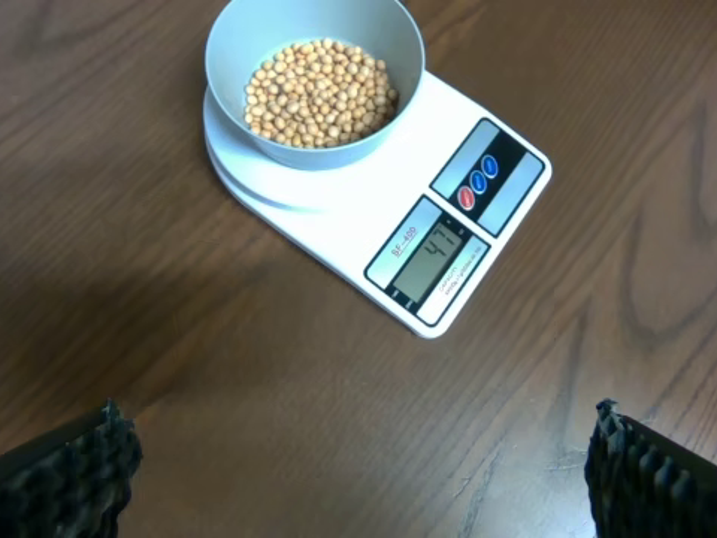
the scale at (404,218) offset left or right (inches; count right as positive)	1
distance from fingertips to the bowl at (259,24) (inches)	11
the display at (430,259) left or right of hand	right
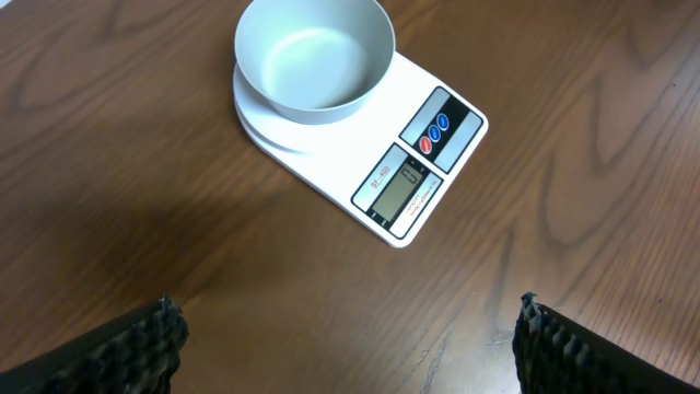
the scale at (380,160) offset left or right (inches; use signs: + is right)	1
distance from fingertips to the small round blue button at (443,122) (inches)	10
